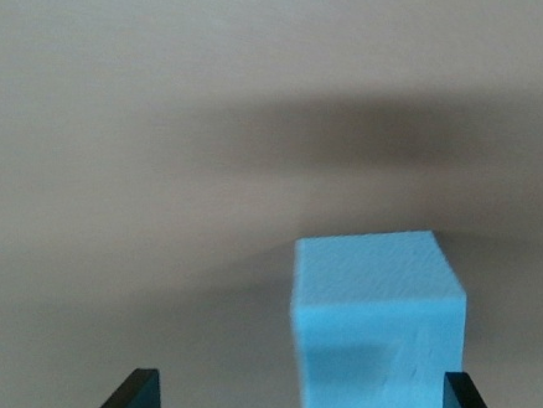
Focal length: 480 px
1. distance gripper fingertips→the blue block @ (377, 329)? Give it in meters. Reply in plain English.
The gap from the gripper tips to the blue block @ (377, 329) is around 0.034 meters.
